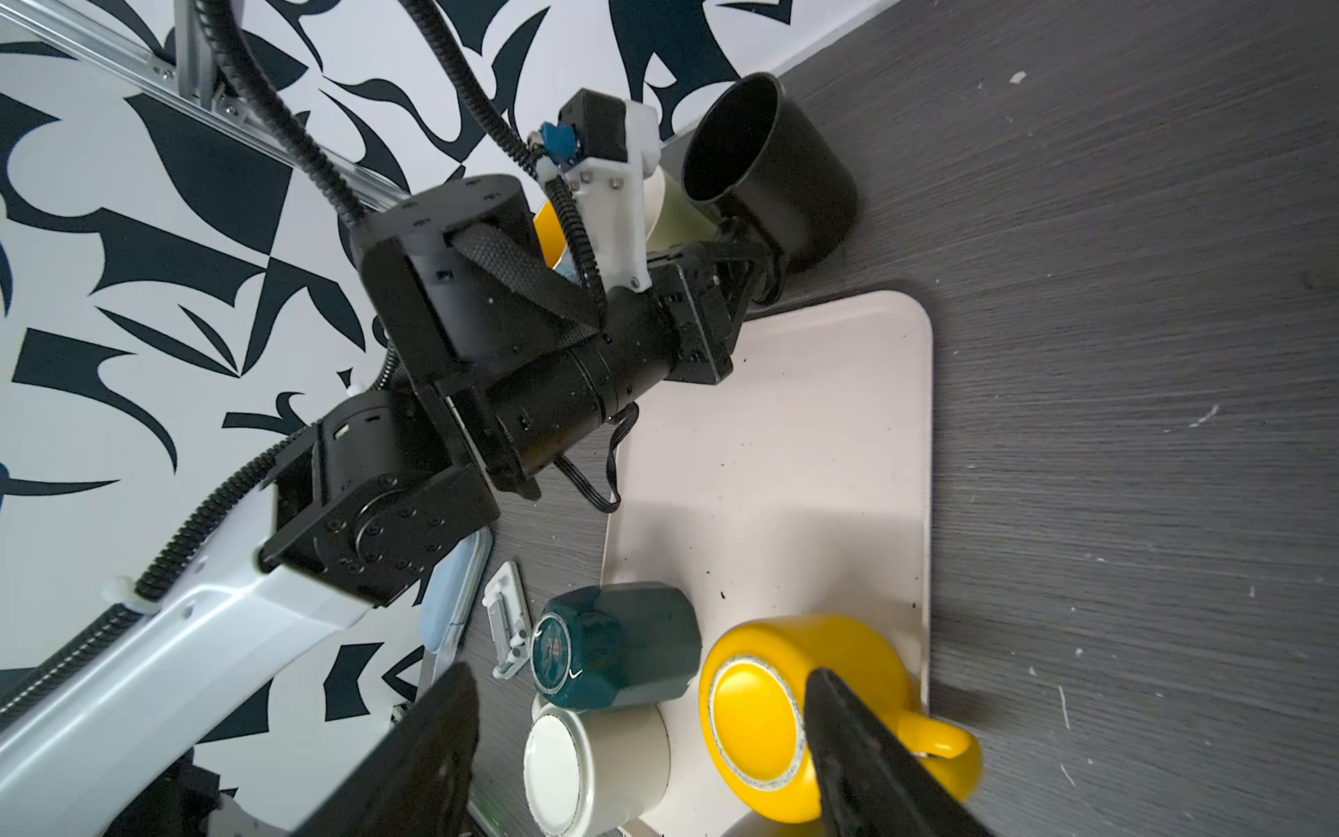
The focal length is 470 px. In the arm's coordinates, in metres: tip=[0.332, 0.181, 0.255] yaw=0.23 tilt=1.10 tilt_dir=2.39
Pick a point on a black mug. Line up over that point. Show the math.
Black mug: at (764, 169)
Where the gripper would land: (966, 643)
Offset right in the image ~ -0.022 m
Offset up in the image ~ 0.244 m
Image right, in the arm's axes = (cos(yaw), sin(yaw)) = (cos(0.23), sin(0.23)) = (0.974, 0.228)
Image up, in the arm's axes = (-sin(yaw), cos(yaw)) = (-0.228, 0.974)
Move = offset right * image right + offset up * image up = -0.022 * (0.974, 0.228) + 0.244 * (-0.228, 0.974) = (-0.077, 0.233) m
New position = tip + move = (0.332, 0.181) + (-0.077, 0.233) = (0.255, 0.414) m
Distance to move = sqrt((-0.077)**2 + 0.233**2) = 0.245 m
Lined up already (within 0.02 m)? 0.245 >= 0.02, so no
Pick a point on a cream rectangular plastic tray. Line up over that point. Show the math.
Cream rectangular plastic tray: at (774, 469)
Where the gripper would land: (966, 643)
Offset right in the image ~ -0.098 m
Offset up in the image ~ 0.108 m
Image right, in the arm's axes = (cos(yaw), sin(yaw)) = (cos(0.23), sin(0.23)) = (0.974, 0.228)
Image up, in the arm's axes = (-sin(yaw), cos(yaw)) = (-0.228, 0.974)
Move = offset right * image right + offset up * image up = -0.098 * (0.974, 0.228) + 0.108 * (-0.228, 0.974) = (-0.120, 0.083) m
New position = tip + move = (0.332, 0.181) + (-0.120, 0.083) = (0.212, 0.264) m
Distance to move = sqrt((-0.120)**2 + 0.083**2) = 0.146 m
Lined up already (within 0.02 m)? 0.146 >= 0.02, so no
